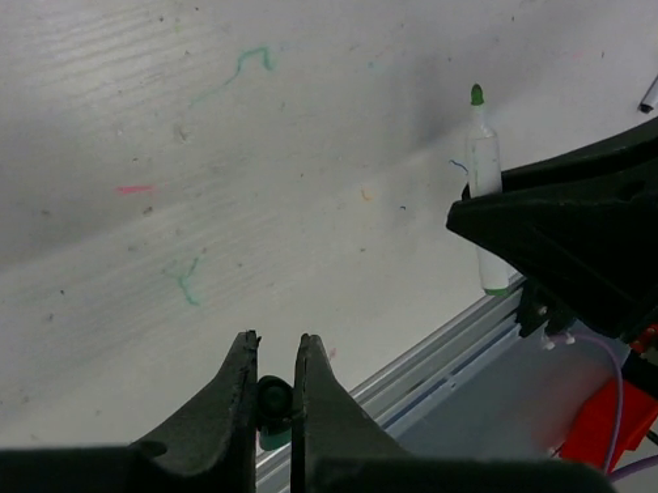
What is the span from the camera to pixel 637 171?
17.0cm

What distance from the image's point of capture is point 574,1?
0.941 feet

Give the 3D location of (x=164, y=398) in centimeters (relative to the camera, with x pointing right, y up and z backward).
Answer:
(-7.6, -7.0, -23.0)

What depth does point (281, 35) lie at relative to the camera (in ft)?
0.597

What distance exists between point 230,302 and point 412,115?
0.123m

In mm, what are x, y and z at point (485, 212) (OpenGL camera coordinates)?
(63, 14, -207)

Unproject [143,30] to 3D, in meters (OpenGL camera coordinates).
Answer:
(-0.056, 0.064, -0.152)

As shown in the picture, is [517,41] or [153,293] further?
[517,41]

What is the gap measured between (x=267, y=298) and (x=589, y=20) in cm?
25.0

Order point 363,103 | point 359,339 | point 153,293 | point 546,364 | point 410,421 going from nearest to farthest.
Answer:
point 153,293
point 363,103
point 359,339
point 410,421
point 546,364

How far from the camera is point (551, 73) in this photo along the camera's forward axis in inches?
12.05

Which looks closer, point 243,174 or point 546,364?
point 243,174

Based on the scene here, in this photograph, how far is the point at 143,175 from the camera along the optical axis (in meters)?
0.174

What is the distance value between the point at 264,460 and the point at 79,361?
154mm

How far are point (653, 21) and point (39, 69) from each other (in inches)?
15.34

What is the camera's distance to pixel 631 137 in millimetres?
187

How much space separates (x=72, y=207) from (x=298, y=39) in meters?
0.099

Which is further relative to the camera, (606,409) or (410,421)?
(606,409)

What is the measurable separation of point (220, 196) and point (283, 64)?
55mm

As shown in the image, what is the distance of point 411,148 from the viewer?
0.257 metres

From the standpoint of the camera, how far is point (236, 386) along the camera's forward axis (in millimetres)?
102

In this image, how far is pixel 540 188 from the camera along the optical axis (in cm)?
19.6

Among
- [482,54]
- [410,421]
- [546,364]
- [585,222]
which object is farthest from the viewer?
[546,364]
